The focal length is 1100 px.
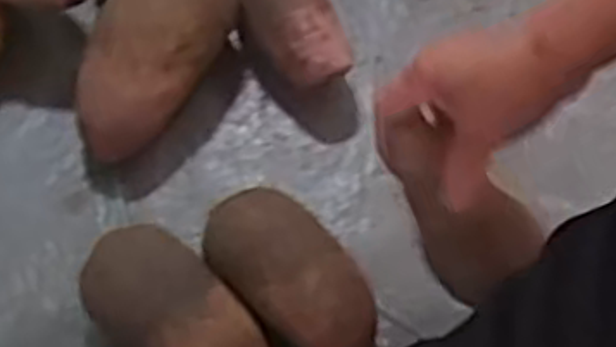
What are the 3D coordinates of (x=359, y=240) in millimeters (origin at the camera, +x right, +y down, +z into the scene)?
(37, 47, 779)

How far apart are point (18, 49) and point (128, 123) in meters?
0.12

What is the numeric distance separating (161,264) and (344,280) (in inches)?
4.56

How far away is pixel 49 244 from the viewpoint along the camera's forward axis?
76.3 centimetres

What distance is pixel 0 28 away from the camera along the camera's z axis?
0.81 m

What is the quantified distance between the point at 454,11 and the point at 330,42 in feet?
0.43

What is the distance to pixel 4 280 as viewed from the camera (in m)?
0.74

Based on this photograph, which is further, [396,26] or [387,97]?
[396,26]

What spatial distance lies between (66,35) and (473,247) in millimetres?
386

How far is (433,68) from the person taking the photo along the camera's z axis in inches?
22.98

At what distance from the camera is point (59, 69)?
2.786 feet

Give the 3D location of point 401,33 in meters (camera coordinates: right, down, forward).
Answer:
(0.075, -0.112, 0.870)

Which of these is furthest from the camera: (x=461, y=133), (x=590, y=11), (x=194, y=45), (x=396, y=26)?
(x=396, y=26)

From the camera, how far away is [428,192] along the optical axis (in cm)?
61.2

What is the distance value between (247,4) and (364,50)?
0.10 meters

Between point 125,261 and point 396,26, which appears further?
point 396,26

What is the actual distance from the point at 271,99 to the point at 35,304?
22.9 centimetres

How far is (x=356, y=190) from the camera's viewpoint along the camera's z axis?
0.79 m

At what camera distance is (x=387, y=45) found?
2.819ft

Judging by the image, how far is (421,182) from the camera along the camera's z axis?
2.004ft

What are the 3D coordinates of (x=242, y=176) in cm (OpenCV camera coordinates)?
(-4.7, 0.2, 79.4)

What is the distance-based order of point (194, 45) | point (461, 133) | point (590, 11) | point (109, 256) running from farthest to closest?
point (194, 45) → point (109, 256) → point (461, 133) → point (590, 11)
